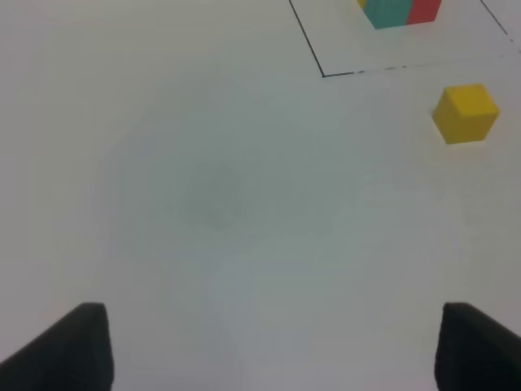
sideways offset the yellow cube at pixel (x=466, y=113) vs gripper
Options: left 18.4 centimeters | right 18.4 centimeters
right 18.4 centimeters
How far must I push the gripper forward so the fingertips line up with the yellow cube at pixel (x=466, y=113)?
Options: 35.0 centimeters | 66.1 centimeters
35.0 centimeters
